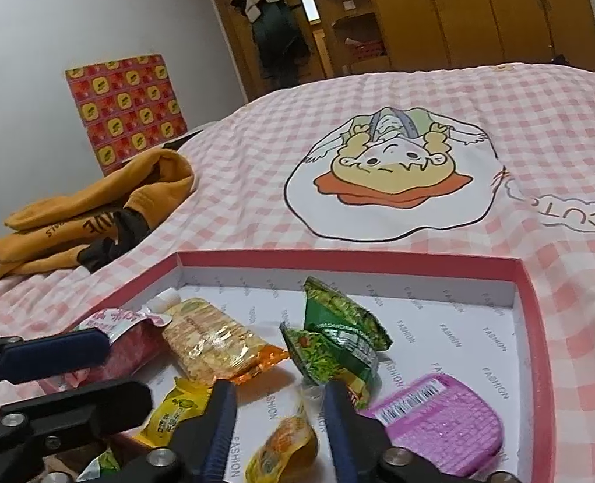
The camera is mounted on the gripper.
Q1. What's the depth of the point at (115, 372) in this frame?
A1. Its depth is about 7.0 in.

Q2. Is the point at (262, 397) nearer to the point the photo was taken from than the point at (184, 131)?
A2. yes

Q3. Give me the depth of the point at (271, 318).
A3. Roughly 9.4 in.

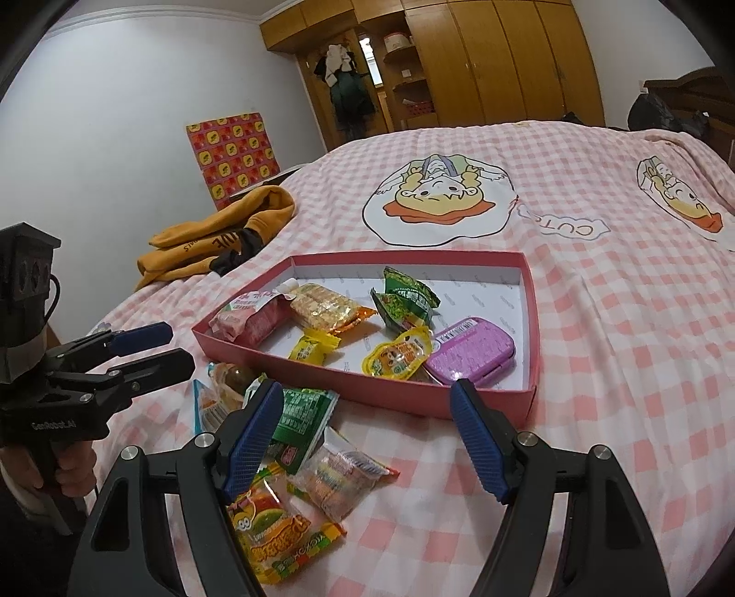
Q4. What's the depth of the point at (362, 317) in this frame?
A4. Its depth is about 9.1 in.

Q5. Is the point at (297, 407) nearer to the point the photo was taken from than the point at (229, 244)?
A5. yes

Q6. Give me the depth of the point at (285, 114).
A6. Roughly 94.5 in.

